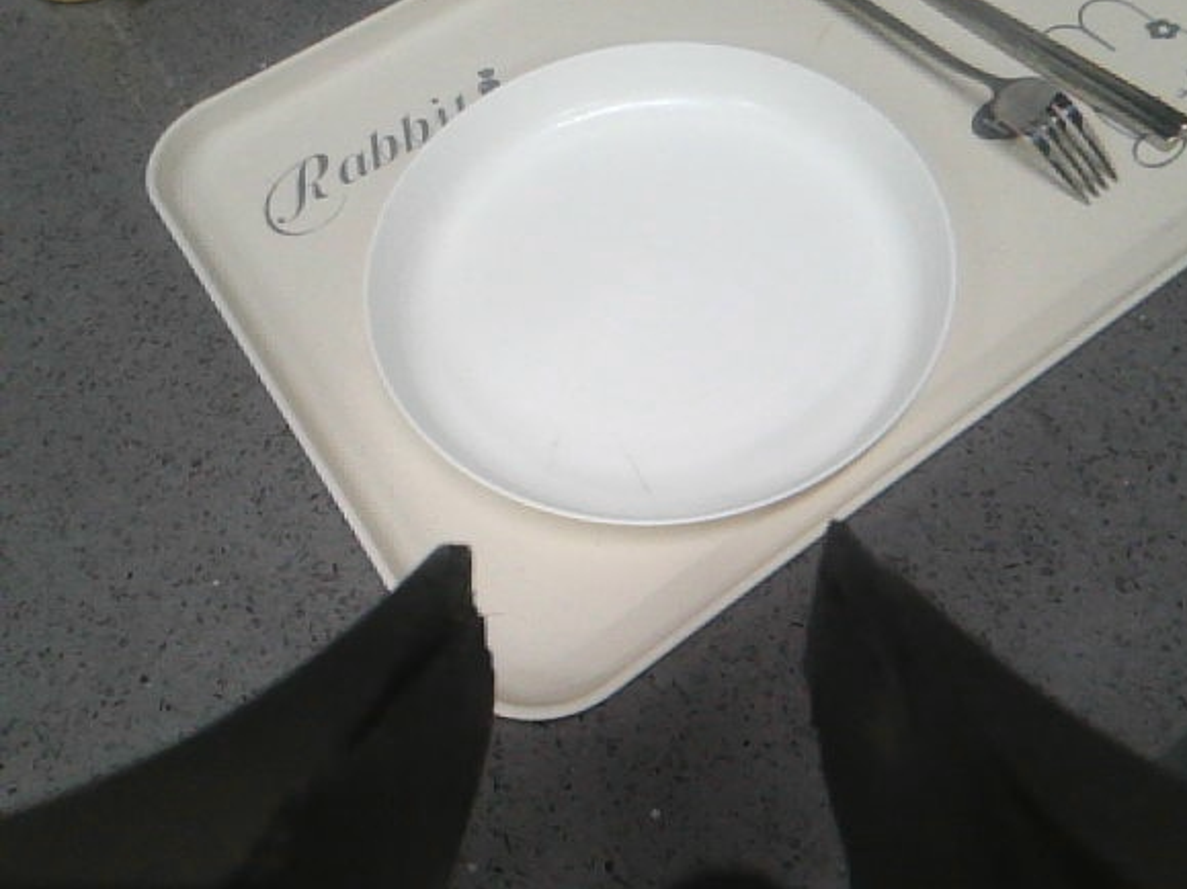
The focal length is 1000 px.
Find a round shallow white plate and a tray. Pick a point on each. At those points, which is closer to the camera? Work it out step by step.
Round shallow white plate: pixel (663, 273), depth ≈ 33.2 cm
Tray: pixel (271, 181), depth ≈ 36.6 cm
Compare the depths: 33.2 < 36.6
Closer to the camera: round shallow white plate
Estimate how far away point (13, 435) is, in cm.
32.2
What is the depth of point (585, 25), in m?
0.394
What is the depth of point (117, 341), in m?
0.337
